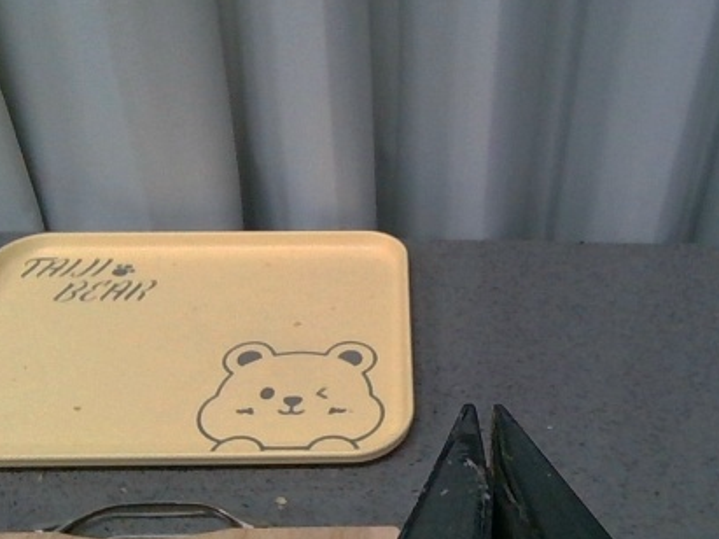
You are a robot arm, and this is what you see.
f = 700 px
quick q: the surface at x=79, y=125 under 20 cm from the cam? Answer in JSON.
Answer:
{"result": false}
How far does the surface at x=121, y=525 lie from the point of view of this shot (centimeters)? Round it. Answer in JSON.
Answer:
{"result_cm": 35}
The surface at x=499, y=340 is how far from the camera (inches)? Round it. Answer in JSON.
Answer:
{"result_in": 18}
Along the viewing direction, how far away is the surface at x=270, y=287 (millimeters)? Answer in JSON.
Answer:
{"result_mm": 522}
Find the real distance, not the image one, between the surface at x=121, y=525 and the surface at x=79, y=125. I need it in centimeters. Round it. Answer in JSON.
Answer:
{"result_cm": 31}
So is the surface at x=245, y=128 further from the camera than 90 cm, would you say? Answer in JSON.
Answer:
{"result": false}
